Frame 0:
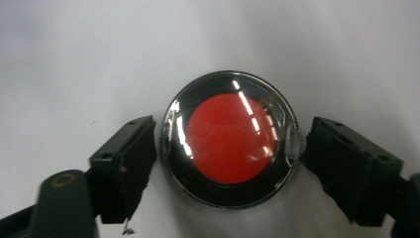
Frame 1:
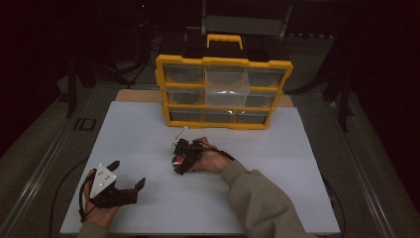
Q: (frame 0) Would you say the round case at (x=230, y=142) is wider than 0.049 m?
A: Yes.
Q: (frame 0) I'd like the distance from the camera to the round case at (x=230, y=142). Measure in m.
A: 0.096
